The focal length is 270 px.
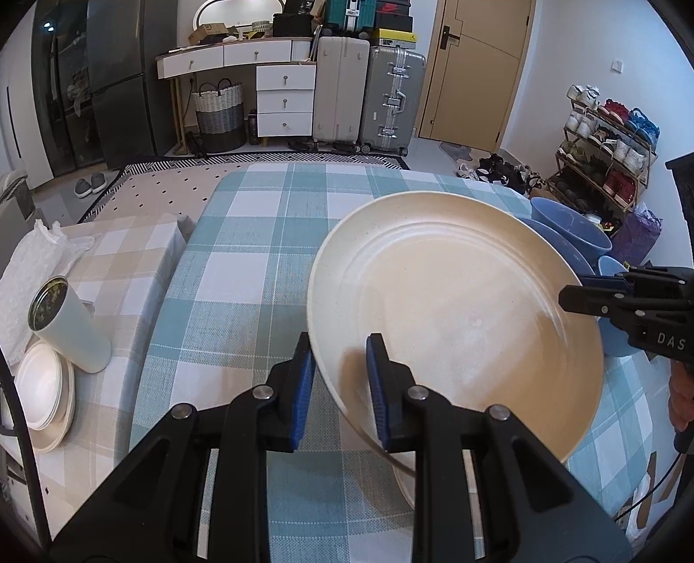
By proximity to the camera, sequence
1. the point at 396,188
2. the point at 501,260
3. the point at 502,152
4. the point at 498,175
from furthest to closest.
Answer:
the point at 502,152 > the point at 498,175 > the point at 396,188 > the point at 501,260

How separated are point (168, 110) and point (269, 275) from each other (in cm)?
252.6

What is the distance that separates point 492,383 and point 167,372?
318mm

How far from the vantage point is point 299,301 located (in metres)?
0.340

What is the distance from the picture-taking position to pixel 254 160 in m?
1.847

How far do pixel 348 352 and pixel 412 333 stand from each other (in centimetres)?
5.7

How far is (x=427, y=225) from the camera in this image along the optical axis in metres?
0.219

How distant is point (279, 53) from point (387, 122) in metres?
1.028

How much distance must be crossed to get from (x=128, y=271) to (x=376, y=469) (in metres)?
0.602

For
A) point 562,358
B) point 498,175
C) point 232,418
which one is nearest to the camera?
point 232,418

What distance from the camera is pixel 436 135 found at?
103.96 inches

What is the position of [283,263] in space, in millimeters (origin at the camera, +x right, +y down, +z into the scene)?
(-91, -27, 382)

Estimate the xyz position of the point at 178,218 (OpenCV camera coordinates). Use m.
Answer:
(-0.445, -0.163, 0.600)

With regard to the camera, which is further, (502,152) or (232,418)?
(502,152)

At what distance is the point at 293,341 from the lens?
300 millimetres

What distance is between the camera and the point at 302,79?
5.171 feet

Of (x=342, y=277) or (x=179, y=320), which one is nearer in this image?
(x=342, y=277)

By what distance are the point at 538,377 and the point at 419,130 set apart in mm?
3073

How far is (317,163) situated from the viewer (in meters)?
0.610

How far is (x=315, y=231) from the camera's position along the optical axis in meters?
0.436

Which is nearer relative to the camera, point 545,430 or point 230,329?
point 545,430

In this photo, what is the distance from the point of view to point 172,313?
0.298 m

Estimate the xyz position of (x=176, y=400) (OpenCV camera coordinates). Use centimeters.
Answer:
(-18.1, 13.0, 22.6)
